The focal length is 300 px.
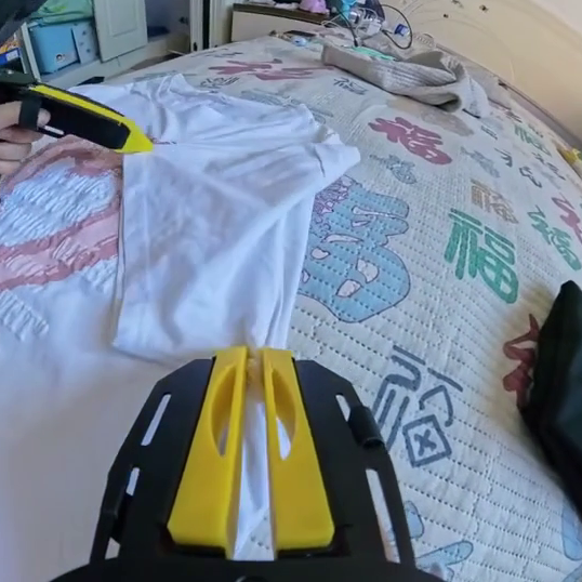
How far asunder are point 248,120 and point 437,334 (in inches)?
11.15

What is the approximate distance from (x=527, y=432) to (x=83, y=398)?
282mm

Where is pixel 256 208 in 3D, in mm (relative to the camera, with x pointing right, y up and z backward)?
(-23, 59, -212)

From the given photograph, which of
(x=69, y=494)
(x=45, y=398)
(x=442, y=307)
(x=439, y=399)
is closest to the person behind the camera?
(x=69, y=494)

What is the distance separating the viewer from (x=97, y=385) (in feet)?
0.44

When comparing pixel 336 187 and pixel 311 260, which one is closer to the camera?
pixel 311 260

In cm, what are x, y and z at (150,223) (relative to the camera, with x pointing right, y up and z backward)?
(-9.6, 5.1, -19.9)

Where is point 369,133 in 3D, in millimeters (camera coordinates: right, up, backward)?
(98, 196, -353)

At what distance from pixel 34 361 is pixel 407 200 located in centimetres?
31.6

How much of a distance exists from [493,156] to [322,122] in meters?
0.30

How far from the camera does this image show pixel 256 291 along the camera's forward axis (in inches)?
6.96

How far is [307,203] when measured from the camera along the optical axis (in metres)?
0.23

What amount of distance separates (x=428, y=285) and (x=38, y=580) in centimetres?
30.4

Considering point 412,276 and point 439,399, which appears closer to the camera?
point 439,399

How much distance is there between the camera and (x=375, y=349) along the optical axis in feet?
0.57

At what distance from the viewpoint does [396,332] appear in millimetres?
184

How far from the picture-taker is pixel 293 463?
0.07 meters

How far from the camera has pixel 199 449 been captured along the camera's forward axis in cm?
6.7

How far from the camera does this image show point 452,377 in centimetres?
17.3

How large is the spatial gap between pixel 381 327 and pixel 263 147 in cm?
19.7

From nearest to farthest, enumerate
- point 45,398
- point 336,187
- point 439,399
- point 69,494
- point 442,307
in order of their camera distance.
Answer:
point 69,494
point 45,398
point 439,399
point 442,307
point 336,187

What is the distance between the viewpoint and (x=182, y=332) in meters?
0.16

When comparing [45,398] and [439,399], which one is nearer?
[45,398]
